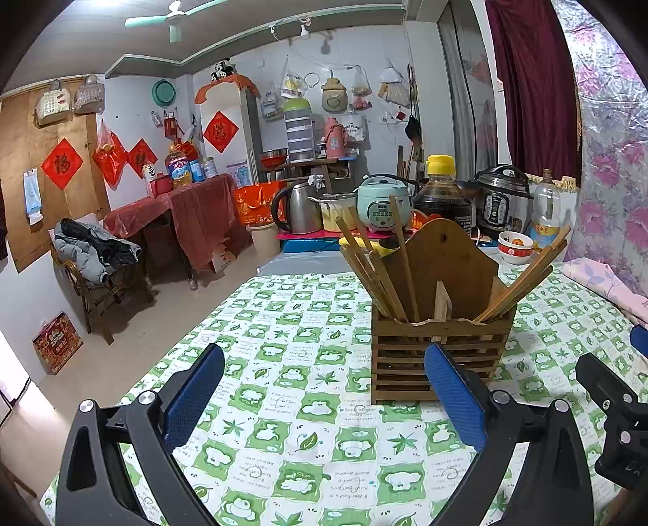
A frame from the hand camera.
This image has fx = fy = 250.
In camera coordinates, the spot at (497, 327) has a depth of 194 millimetres.
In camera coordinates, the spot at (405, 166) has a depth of 2157 millimetres.
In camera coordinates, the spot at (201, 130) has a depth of 2275 millimetres.
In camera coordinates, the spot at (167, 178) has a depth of 1325 millimetres.
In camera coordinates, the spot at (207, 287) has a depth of 1740 millimetres.
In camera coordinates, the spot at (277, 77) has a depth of 1936 millimetres.
